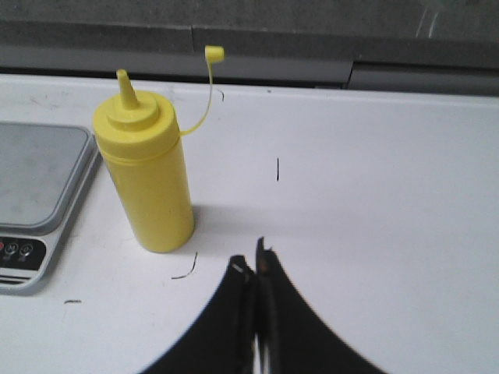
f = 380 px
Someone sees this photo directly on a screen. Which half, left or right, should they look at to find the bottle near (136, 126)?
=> left
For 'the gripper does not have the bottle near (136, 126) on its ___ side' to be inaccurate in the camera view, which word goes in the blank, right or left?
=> left
